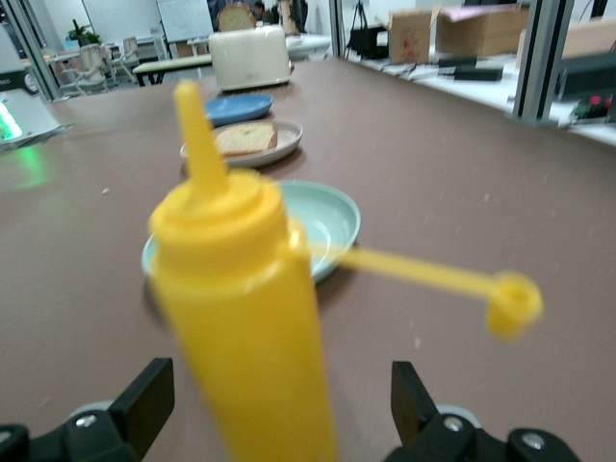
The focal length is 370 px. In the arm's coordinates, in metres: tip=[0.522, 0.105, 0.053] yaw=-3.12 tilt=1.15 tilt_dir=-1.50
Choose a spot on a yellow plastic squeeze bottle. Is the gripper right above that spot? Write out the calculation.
Yellow plastic squeeze bottle: pixel (232, 283)
Spot straight below the gripper: (304, 443)
Error right in the picture ~ 0.001 m
Error up in the picture ~ -0.036 m, after correcting for the viewing angle (in raw pixels, the point is above the landing spot)
Picture right, in the arm's axes = (cos(yaw), sin(yaw)) = (cos(-3.12), sin(-3.12)) = (-1.000, -0.022)
Picture up, in the arm's axes = (-sin(yaw), cos(yaw)) = (0.022, -1.000)
Move = error right * picture right + error up * picture up = 0.001 * (-1.000, -0.022) + (-0.036) * (0.022, -1.000) = (-0.002, 0.036) m
Target = tip + move = (0.522, 0.105) + (-0.002, 0.036) = (0.520, 0.141) m
Length of the move = sqrt((-0.002)**2 + 0.036**2) = 0.036 m
Lined up (within 0.02 m)? 0.036 >= 0.02, so no
